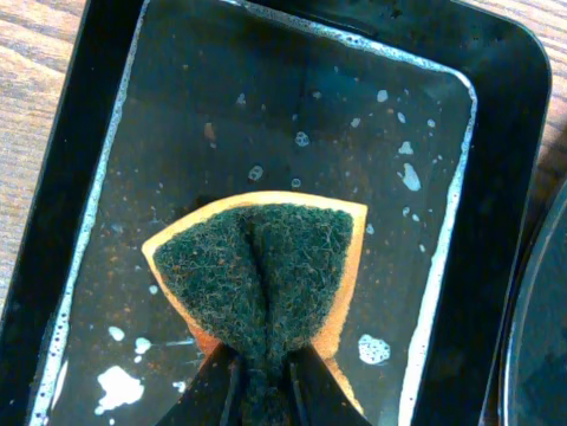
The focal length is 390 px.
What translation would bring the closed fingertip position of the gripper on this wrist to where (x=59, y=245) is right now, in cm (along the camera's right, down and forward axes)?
(-8.4, -2.1, 5.4)

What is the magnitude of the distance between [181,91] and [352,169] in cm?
8.9

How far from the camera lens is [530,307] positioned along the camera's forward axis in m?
0.207

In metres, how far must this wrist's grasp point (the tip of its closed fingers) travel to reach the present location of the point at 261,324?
0.015

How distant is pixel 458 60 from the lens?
193 millimetres

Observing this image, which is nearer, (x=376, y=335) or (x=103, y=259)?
(x=103, y=259)

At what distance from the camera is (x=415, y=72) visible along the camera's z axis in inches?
7.75

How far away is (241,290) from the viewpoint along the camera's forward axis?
0.087m

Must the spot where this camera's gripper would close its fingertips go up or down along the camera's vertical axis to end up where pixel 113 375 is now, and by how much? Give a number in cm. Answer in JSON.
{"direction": "down", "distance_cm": 3.8}

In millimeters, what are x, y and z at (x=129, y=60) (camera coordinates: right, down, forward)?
(-69, -68, 168)

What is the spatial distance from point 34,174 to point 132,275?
0.204ft

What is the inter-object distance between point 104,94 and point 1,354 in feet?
0.347

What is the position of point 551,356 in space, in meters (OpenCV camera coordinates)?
(0.142, 0.076, 0.209)

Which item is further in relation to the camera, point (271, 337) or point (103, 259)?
point (103, 259)

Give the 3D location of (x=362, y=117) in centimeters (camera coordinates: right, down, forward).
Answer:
(3.8, -4.7, 19.1)

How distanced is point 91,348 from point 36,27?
0.475 ft

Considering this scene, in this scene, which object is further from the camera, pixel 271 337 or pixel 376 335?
pixel 376 335

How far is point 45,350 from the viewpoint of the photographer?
0.512ft

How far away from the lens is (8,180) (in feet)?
0.529

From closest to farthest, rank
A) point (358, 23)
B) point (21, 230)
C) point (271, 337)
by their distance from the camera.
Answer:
point (271, 337)
point (21, 230)
point (358, 23)

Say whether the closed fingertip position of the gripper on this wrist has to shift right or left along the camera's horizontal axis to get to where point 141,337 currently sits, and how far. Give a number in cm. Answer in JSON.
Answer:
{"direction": "left", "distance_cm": 5.8}

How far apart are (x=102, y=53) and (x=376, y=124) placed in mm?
127

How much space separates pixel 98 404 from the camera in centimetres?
16.3

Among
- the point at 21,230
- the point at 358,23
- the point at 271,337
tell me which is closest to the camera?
the point at 271,337

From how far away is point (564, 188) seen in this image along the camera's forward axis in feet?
0.638

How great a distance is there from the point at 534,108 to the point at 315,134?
0.310 feet

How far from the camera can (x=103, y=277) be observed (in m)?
0.165
